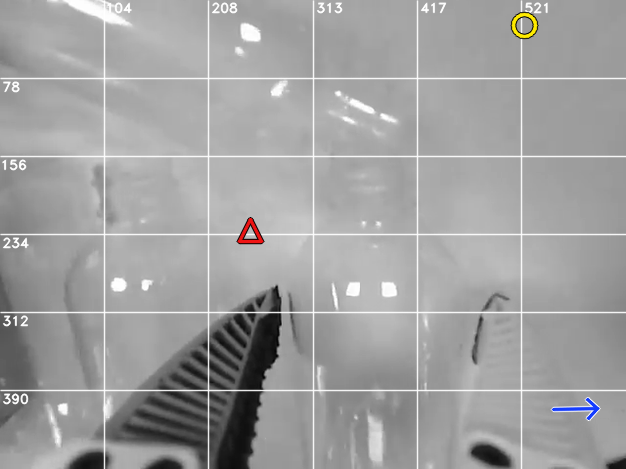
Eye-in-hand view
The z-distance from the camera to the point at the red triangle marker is 14.2 centimeters.
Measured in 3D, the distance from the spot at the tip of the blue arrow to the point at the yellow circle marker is 11.9 centimeters.
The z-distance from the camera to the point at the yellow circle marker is 11.6 centimeters.
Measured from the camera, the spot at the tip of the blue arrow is 14.1 centimeters away.
